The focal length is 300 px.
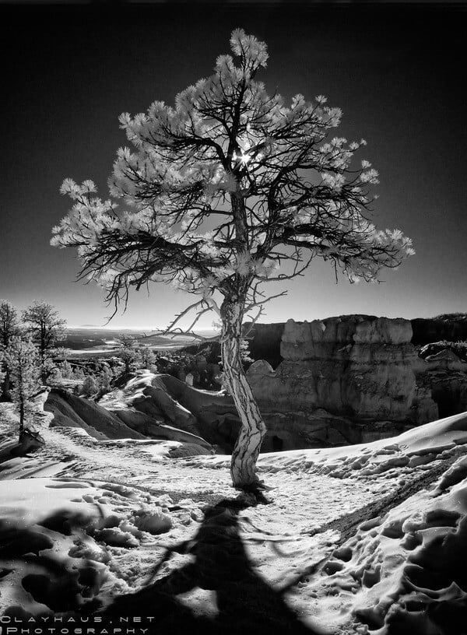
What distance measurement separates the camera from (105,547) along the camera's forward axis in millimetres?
3016

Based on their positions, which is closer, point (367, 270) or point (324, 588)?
point (324, 588)

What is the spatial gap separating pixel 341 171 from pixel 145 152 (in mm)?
3828

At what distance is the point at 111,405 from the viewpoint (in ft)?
66.4

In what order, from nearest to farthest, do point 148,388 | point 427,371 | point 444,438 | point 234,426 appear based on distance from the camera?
point 444,438
point 148,388
point 234,426
point 427,371

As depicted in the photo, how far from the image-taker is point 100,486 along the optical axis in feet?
15.2

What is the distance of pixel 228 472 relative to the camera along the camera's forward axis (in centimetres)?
789

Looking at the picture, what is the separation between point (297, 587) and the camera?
268cm

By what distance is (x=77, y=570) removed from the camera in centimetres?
254

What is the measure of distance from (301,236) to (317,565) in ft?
18.5

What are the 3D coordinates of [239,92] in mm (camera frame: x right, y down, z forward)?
(104, -4022, 5402)

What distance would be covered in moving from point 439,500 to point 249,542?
2.24m

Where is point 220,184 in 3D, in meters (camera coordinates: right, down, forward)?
(-0.21, -2.15, 4.88)

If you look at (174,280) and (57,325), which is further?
(57,325)

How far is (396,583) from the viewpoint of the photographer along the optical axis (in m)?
2.16

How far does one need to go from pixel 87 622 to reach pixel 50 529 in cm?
111

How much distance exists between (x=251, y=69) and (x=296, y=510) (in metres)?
7.57

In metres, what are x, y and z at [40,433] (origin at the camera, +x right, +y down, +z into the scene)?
(-8.90, 5.37, 13.98)

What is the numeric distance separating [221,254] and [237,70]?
3.13 m

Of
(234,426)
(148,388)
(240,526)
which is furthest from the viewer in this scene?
(234,426)

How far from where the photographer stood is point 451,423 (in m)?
5.87

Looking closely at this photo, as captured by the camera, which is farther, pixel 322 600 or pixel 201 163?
pixel 201 163

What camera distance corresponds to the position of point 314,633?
210 cm
